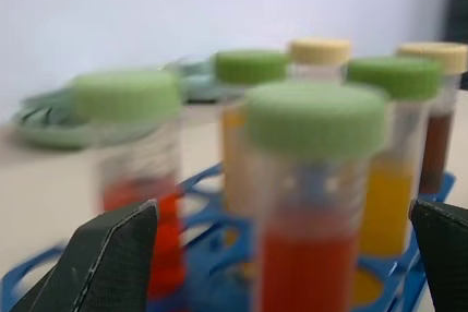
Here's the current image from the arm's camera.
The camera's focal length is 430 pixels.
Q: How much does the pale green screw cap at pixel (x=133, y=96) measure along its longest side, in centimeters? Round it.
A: around 3 centimeters
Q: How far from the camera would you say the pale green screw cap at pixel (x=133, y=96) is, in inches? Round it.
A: around 5 inches
